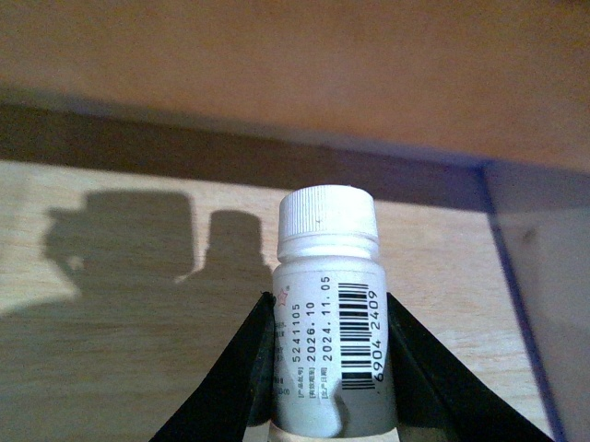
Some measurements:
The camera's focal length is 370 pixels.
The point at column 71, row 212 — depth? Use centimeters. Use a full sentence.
The depth of the point at column 71, row 212 is 17.7 centimeters.

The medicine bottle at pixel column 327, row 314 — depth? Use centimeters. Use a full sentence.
The depth of the medicine bottle at pixel column 327, row 314 is 8.0 centimeters.

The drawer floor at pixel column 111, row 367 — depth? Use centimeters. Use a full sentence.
The depth of the drawer floor at pixel column 111, row 367 is 15.5 centimeters.

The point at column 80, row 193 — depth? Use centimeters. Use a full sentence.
The depth of the point at column 80, row 193 is 18.2 centimeters.

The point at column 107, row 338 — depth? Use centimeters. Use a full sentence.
The depth of the point at column 107, row 338 is 15.9 centimeters.

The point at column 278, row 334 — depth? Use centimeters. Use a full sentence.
The depth of the point at column 278, row 334 is 8.4 centimeters.

